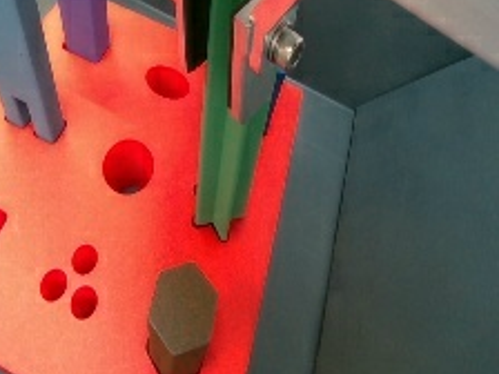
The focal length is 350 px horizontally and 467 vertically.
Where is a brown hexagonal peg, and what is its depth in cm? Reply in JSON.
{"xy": [183, 310], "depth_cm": 15.7}
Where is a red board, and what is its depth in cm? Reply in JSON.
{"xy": [83, 350], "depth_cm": 19.0}
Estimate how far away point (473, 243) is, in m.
0.220
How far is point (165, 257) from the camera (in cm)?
22.1
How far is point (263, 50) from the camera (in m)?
0.124
